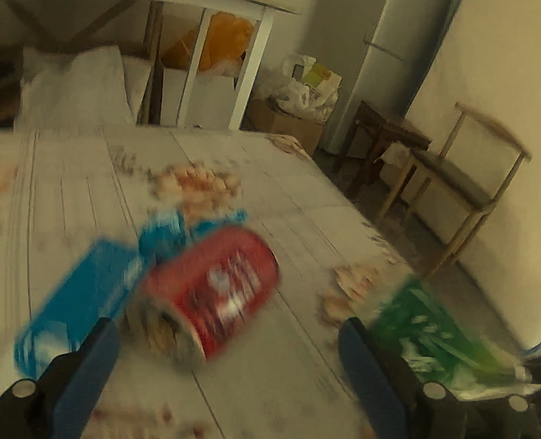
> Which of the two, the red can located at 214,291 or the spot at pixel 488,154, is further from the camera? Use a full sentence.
Of the two, the red can located at 214,291 and the spot at pixel 488,154, the farther is the spot at pixel 488,154.
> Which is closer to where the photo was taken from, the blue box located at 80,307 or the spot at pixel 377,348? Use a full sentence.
Between the blue box located at 80,307 and the spot at pixel 377,348, the one that comes first in depth is the spot at pixel 377,348.
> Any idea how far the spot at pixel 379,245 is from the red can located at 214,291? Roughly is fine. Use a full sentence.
In the real scene, the spot at pixel 379,245 and the red can located at 214,291 are separated by 28 centimeters, point to point.
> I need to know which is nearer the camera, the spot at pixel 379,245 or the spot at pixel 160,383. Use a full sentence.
From the camera's viewpoint, the closer of the spot at pixel 379,245 and the spot at pixel 160,383 is the spot at pixel 160,383.
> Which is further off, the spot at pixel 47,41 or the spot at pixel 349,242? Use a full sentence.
Comparing how far the spot at pixel 47,41 and the spot at pixel 349,242 are from the camera, the farther is the spot at pixel 47,41.
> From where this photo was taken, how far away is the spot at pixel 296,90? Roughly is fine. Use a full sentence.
The camera is separated from the spot at pixel 296,90 by 147 centimeters.
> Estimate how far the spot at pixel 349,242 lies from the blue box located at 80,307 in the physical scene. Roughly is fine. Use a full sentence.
The real-world distance between the blue box located at 80,307 and the spot at pixel 349,242 is approximately 30 centimeters.
